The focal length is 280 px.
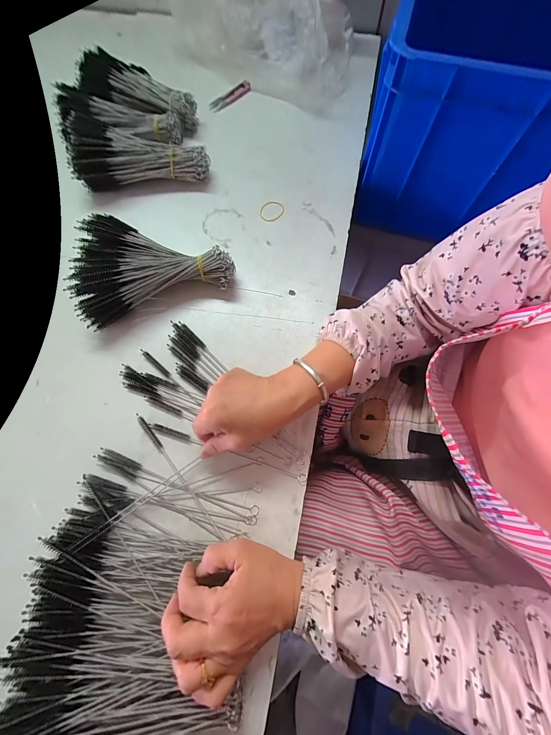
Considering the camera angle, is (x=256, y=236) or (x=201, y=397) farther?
(x=256, y=236)

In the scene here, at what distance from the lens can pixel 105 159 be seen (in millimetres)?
430

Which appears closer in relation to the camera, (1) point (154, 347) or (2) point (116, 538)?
(2) point (116, 538)

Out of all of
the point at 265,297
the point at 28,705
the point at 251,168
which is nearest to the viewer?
the point at 28,705

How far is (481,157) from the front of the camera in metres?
0.409

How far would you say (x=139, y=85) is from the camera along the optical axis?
1.585 ft

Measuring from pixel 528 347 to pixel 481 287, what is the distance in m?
0.068

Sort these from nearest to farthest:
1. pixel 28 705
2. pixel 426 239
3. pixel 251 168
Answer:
pixel 28 705
pixel 251 168
pixel 426 239

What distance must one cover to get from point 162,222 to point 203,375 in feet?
1.102

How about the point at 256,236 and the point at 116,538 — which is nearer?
the point at 116,538

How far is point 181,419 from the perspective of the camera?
34.2 centimetres

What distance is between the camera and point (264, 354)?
1.236 feet

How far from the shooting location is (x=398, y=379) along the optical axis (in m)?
0.370

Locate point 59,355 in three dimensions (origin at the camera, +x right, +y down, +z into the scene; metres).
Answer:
(-0.285, -0.016, 0.369)

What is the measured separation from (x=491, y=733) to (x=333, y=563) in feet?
0.450

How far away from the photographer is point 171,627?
0.757 ft

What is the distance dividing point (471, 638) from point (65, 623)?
35.0cm

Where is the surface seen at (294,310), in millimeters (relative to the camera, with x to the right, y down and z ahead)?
(27, -81, 397)

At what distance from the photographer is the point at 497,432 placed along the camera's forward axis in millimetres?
233

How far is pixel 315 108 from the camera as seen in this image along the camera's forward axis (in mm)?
567

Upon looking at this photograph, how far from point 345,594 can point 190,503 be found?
0.579 feet

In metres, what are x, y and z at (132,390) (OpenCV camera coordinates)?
(-0.180, 0.029, 0.351)

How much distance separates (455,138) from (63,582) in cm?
71.1
